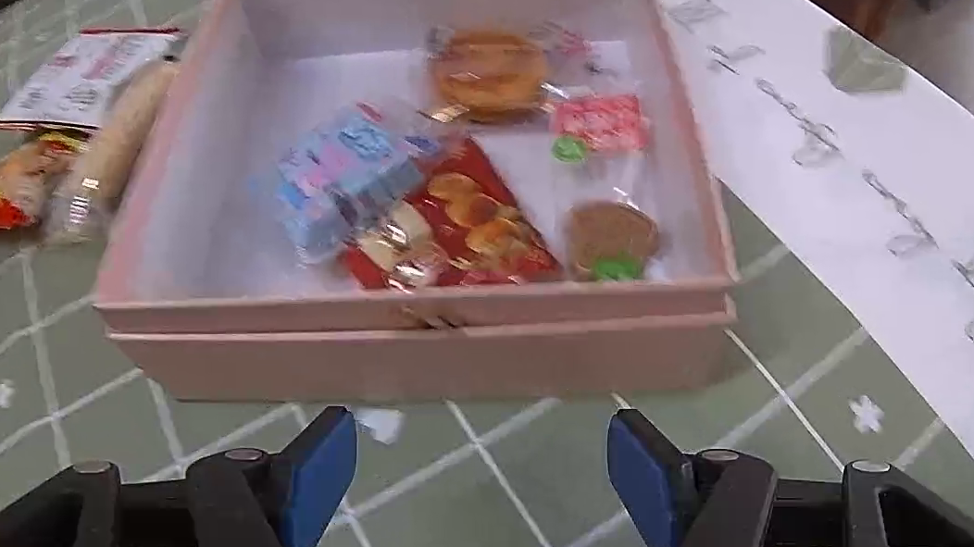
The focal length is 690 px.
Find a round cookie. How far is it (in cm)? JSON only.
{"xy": [489, 75], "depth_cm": 30.2}
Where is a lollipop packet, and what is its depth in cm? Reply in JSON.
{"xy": [605, 181], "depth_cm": 27.1}
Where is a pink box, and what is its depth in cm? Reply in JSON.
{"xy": [415, 348], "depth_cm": 20.2}
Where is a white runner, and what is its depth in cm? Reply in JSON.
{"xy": [933, 154], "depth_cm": 27.1}
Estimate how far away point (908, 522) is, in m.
0.071
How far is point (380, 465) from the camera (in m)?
0.225
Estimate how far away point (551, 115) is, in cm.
30.5
